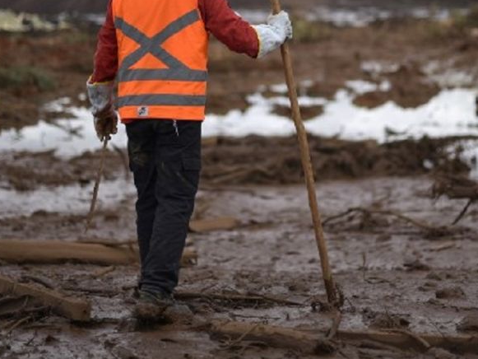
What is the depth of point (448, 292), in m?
6.26
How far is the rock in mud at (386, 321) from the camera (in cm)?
537.5
